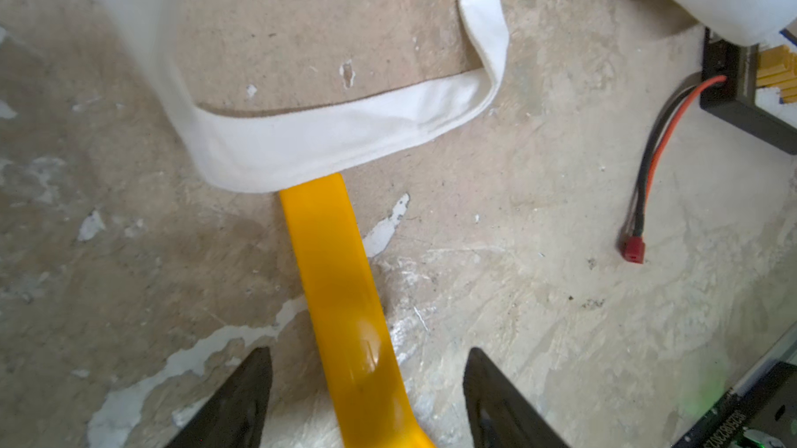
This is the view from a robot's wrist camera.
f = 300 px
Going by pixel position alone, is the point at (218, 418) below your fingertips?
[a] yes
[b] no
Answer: a
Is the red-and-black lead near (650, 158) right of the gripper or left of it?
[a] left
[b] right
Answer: b
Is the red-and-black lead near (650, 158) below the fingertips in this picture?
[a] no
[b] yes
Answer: a
